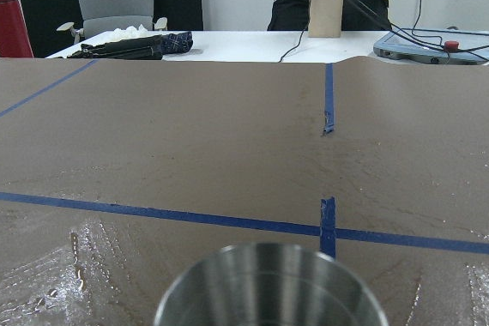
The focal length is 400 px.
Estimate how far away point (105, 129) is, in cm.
44.7
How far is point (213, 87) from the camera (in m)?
0.555
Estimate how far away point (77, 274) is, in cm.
25.4
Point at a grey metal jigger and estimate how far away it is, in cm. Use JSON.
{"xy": [252, 292], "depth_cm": 10.3}
